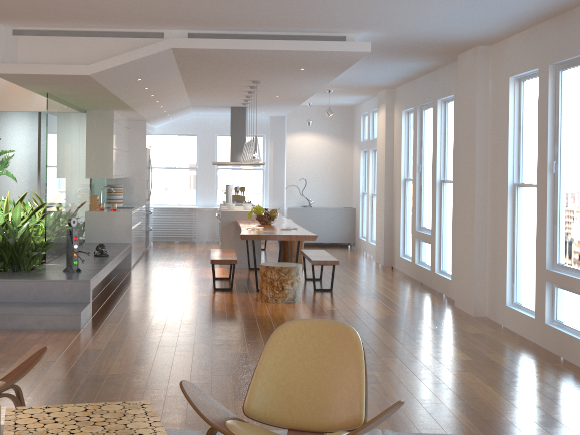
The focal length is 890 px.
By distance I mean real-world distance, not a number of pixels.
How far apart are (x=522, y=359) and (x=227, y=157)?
1167cm

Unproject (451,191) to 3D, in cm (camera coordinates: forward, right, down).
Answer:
(1062, 191, -31)

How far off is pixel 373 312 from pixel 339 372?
5185mm

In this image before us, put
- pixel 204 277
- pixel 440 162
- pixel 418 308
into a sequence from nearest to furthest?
pixel 418 308
pixel 440 162
pixel 204 277

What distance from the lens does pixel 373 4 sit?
672 cm

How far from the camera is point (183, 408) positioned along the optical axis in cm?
537

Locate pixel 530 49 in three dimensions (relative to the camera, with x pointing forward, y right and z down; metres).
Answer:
(7.76, 2.09, -1.46)

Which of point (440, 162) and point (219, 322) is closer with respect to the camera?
point (219, 322)

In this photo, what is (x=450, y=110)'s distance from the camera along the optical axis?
10.8 metres

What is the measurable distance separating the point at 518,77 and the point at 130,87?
417cm

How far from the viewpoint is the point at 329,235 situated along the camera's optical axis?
17.2m

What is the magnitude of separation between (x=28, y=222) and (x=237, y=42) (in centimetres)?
342

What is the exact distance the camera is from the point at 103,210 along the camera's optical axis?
1298 cm

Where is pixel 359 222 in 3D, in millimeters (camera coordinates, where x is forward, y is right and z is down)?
(16762, 1293, 79)

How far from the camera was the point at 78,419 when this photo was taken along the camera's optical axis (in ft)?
10.6

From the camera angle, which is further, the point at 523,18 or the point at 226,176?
the point at 226,176

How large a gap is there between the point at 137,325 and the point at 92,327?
1.35 ft

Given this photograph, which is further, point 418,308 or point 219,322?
point 418,308

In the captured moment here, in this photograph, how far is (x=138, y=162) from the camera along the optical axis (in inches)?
597

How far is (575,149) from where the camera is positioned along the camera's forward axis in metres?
7.01

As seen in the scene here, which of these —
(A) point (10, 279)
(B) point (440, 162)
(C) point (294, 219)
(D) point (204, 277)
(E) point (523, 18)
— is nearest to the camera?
(E) point (523, 18)

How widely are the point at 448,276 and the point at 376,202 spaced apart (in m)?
3.84

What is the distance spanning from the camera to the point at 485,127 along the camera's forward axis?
8.95 metres
